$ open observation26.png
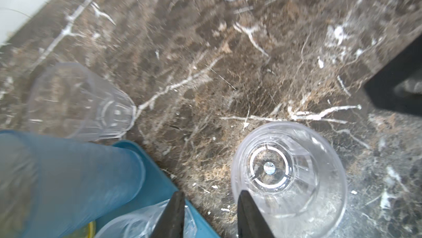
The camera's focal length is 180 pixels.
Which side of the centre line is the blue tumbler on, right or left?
Left

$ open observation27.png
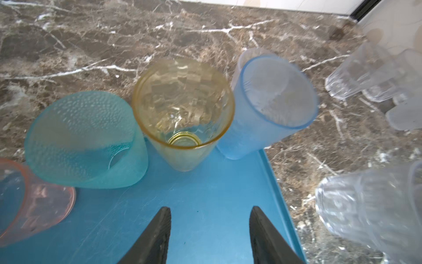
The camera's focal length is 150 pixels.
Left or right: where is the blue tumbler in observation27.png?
Left

